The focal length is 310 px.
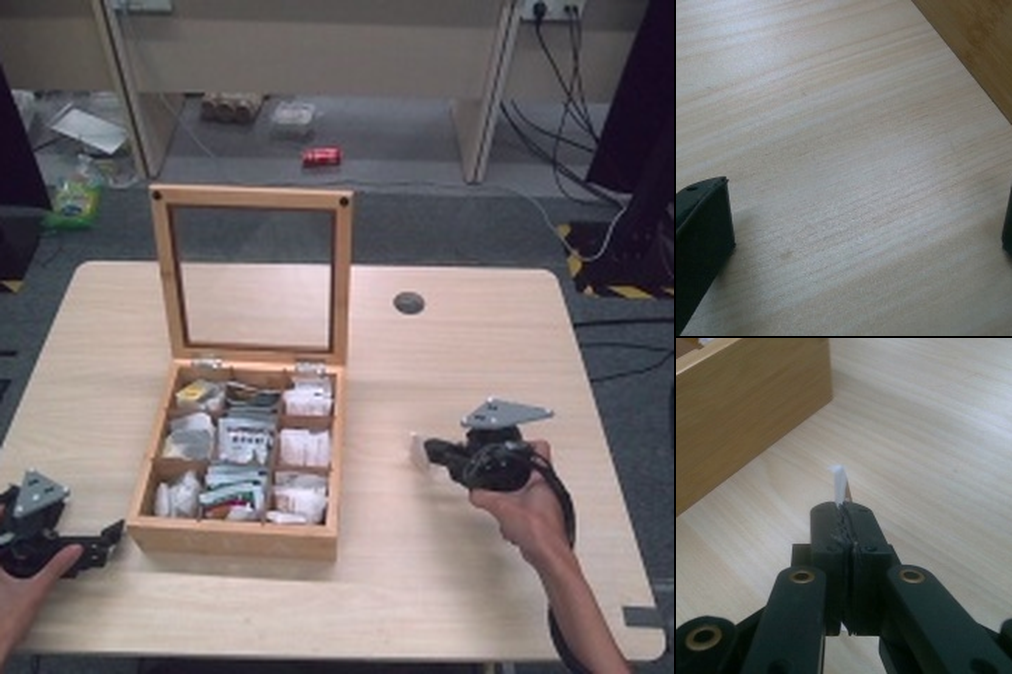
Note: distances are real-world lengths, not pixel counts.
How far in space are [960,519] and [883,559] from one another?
106 millimetres

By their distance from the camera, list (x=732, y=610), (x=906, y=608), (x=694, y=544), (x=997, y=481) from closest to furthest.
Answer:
(x=906, y=608) → (x=732, y=610) → (x=694, y=544) → (x=997, y=481)

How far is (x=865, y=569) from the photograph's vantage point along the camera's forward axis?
0.264 feet

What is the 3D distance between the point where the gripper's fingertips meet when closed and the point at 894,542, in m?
0.062

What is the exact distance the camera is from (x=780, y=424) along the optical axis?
20.4 centimetres

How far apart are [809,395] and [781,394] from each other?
26 millimetres

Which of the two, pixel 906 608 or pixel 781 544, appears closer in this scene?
pixel 906 608

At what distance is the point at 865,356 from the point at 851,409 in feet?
0.234

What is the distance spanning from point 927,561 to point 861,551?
0.288ft

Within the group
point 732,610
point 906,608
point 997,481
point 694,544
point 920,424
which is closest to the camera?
point 906,608

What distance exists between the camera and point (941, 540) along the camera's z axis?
6.52 inches

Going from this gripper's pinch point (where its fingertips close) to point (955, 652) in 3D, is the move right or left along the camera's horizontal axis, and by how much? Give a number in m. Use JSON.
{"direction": "right", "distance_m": 0.022}

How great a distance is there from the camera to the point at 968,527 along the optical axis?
170 millimetres

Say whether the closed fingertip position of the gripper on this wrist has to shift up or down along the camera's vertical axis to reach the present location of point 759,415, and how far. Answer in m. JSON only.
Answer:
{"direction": "up", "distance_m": 0.063}

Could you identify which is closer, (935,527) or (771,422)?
(935,527)

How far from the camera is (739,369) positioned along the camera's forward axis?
157 mm

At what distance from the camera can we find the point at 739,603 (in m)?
0.147

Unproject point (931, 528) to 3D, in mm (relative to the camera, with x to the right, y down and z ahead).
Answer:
(46, 12, 170)

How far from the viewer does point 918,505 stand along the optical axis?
17.8 cm

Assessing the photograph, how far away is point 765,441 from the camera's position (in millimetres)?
200

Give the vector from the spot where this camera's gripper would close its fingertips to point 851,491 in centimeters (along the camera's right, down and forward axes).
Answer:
(0.8, -1.5, 7.2)

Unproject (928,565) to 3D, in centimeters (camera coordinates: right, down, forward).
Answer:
(4.2, 3.0, 15.8)

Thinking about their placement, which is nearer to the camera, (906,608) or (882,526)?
(906,608)

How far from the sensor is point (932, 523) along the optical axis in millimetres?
171

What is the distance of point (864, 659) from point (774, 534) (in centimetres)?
7.8

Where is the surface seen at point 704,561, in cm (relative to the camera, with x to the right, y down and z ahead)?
(-7.7, 3.1, 16.1)
